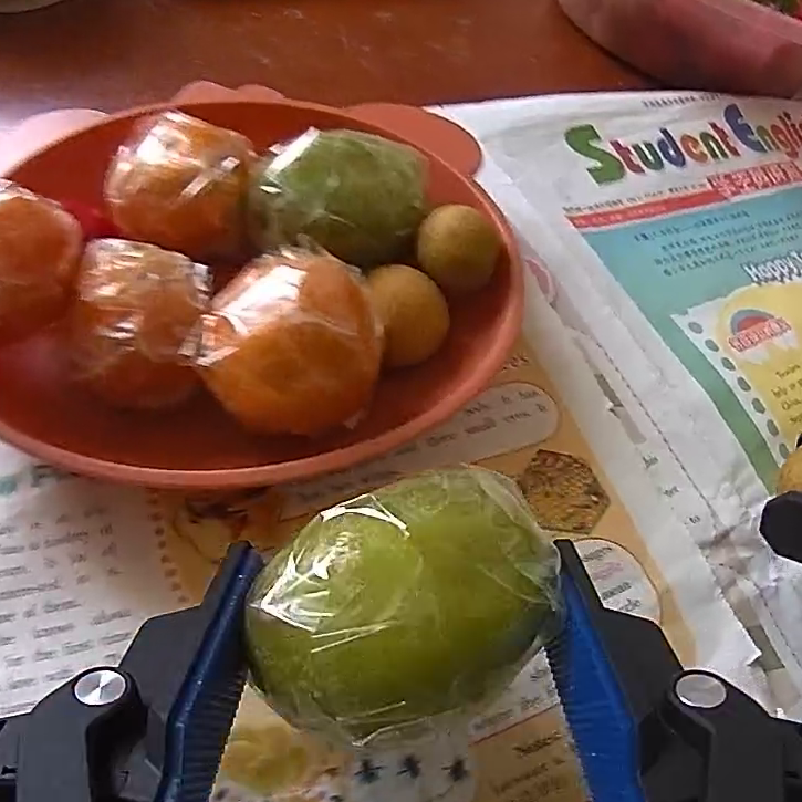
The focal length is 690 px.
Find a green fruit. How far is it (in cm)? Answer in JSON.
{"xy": [406, 606], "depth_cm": 9.1}
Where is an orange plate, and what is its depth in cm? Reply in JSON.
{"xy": [19, 392], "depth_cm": 14.5}
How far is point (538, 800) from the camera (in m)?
0.13
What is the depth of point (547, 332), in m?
0.20
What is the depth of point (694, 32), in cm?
27.7
